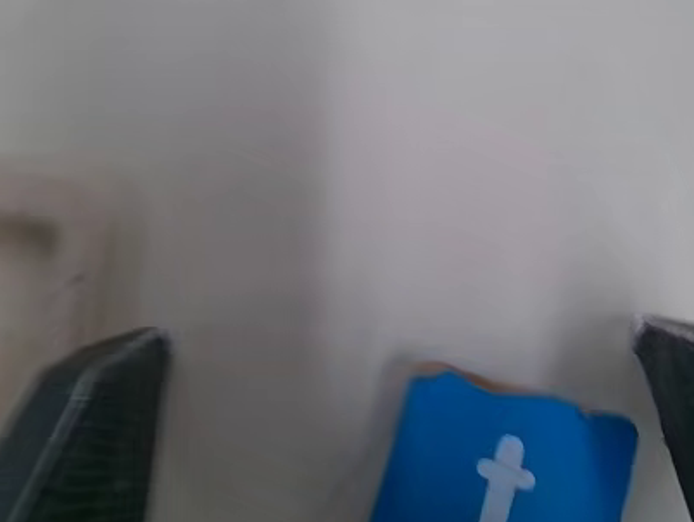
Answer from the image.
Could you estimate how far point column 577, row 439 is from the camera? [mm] 95 millimetres
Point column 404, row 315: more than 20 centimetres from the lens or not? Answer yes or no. no
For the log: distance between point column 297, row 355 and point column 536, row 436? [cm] 3.7 centimetres
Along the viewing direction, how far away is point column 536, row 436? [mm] 95 millimetres
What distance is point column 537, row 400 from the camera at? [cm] 9.7 centimetres
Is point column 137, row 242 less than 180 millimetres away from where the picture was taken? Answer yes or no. yes
